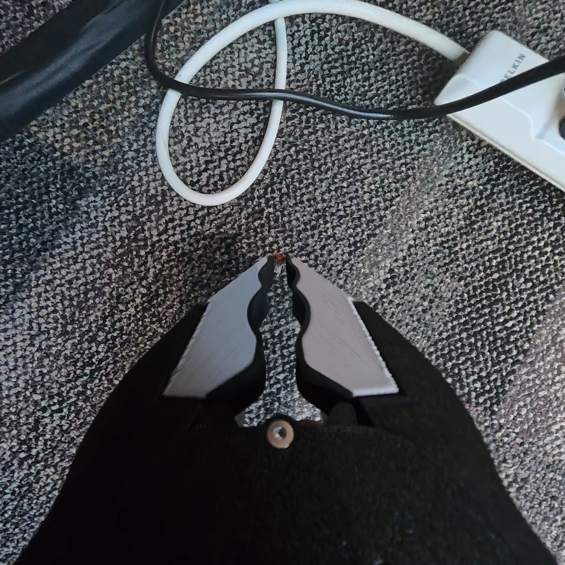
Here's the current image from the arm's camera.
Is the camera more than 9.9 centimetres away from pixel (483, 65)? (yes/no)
Yes.
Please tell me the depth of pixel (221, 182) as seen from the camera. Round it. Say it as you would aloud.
Twenty centimetres.
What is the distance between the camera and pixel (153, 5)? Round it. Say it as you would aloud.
Twenty-one centimetres.
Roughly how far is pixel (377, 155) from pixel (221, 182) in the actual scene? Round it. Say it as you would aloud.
Fourteen centimetres.
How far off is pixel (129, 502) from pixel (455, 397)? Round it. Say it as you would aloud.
Eight centimetres.
